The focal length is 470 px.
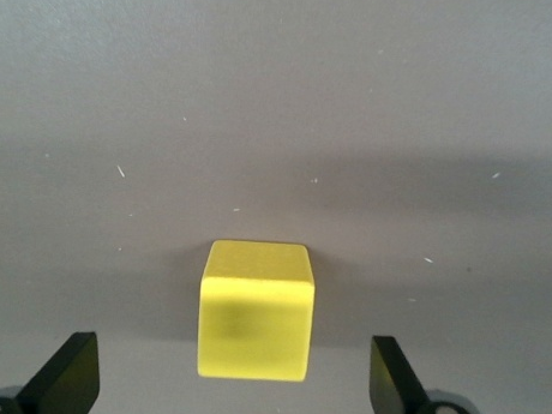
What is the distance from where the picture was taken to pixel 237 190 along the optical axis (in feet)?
0.79

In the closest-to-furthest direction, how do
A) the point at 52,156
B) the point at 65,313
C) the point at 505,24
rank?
the point at 505,24 < the point at 52,156 < the point at 65,313

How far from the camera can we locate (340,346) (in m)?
0.26

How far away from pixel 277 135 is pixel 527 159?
0.414ft

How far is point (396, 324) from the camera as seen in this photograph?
0.853 feet

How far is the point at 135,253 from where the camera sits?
25.1 centimetres

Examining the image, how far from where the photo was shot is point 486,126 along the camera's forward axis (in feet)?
0.75

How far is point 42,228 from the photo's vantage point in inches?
9.75

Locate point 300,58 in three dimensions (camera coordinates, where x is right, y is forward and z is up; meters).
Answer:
(0.012, 0.221, 0.072)

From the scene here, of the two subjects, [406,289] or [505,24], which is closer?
[505,24]

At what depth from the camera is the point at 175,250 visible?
0.820 feet

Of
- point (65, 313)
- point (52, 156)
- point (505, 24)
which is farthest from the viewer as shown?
point (65, 313)

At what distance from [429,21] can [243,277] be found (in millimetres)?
148

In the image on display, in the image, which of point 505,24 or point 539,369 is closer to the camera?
point 505,24

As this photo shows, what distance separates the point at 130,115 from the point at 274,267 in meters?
0.10

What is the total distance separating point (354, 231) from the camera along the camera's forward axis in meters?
0.24

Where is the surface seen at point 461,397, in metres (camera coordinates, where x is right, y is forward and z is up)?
(0.106, 0.272, -0.109)

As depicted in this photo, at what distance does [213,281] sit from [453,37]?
0.523ft

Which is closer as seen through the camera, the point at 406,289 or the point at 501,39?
the point at 501,39

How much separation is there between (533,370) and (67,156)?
0.28m

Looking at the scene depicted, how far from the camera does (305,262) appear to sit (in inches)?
8.88

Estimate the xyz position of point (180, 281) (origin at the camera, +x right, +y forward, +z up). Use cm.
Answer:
(-5.2, 25.5, -4.0)

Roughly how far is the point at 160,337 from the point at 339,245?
0.11m
